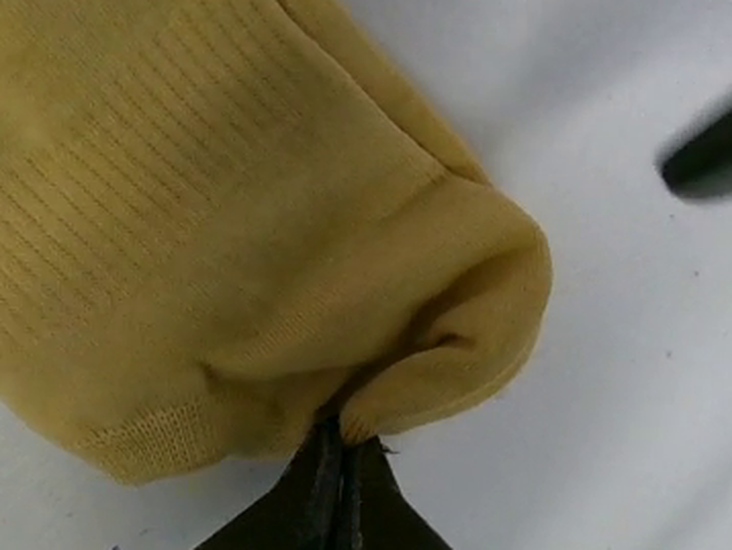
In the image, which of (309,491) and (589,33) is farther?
(589,33)

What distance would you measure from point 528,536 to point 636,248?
0.07 metres

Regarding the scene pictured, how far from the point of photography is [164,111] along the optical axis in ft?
0.40

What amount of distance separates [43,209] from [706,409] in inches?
6.10

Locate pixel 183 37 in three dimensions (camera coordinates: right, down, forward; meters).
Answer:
(-0.026, -0.034, 0.120)

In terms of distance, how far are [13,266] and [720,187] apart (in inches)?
3.75

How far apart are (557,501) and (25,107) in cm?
13.7

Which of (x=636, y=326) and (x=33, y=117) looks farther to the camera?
(x=636, y=326)

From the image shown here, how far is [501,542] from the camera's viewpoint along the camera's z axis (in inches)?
7.02

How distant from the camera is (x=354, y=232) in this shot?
0.13m

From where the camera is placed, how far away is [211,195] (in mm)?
125

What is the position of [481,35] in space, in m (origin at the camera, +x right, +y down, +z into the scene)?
(0.021, -0.042, 0.146)

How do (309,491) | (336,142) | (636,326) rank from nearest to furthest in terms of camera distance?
(309,491) → (336,142) → (636,326)

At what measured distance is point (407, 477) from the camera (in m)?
0.16

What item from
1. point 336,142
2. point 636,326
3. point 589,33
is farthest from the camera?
point 636,326

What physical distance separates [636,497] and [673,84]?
96 mm

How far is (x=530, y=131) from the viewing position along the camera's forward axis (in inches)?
6.09

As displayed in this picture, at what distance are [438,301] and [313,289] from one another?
0.83 inches

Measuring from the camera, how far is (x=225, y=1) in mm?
120

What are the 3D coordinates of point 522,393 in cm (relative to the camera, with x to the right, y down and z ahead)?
(3.4, 2.6, 17.0)

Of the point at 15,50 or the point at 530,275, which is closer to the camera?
the point at 15,50

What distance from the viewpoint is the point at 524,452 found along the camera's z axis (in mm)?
174

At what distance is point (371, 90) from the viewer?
0.431ft
